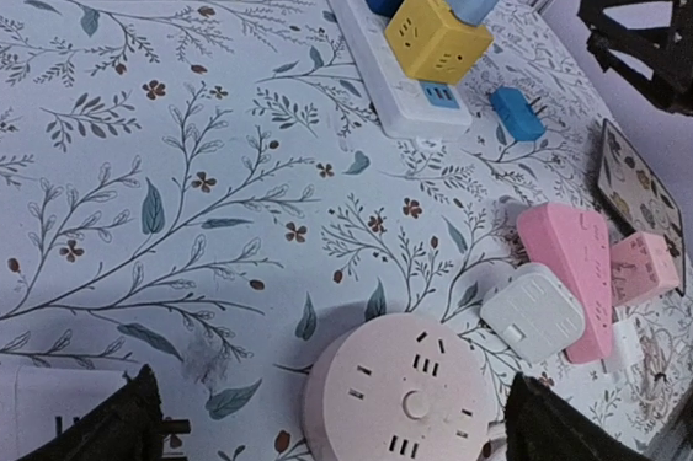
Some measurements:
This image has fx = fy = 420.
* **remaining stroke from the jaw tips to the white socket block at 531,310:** 13 cm
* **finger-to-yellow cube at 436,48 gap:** 28 cm
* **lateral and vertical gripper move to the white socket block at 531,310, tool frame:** right: 13 cm, down: 9 cm
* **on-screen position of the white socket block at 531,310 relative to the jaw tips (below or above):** above
